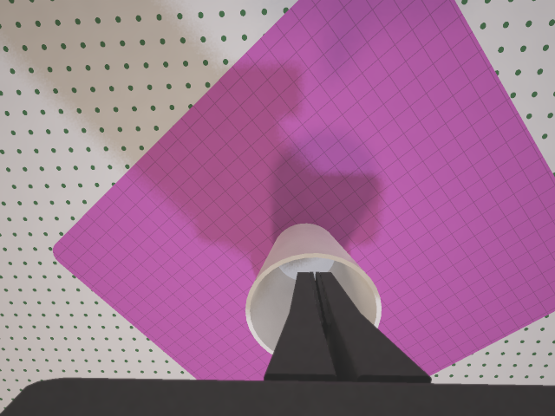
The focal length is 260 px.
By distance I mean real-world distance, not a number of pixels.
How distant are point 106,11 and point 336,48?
0.180 metres

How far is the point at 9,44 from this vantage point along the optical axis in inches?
8.45

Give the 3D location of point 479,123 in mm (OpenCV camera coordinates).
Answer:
(166, -70, 218)

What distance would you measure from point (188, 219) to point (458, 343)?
31.3 centimetres

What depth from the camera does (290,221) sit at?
251 mm

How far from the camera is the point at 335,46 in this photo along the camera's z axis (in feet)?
0.674

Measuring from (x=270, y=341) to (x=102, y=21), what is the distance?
0.277 meters

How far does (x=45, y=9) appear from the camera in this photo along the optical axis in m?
0.206

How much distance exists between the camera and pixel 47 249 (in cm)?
27.1

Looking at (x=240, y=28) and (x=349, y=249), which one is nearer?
(x=240, y=28)

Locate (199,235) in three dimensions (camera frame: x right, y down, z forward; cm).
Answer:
(-7.6, 2.7, 25.9)

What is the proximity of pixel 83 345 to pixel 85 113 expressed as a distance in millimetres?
261

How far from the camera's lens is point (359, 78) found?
211 millimetres

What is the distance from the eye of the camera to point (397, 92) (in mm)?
213

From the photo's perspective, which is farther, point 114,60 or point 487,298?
point 487,298

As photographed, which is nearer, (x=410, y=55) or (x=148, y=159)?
(x=410, y=55)

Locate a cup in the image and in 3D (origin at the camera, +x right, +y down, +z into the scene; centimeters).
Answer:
(282, 280), at (0.5, 6.9, 25.3)

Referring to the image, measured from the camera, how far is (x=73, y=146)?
23.8cm
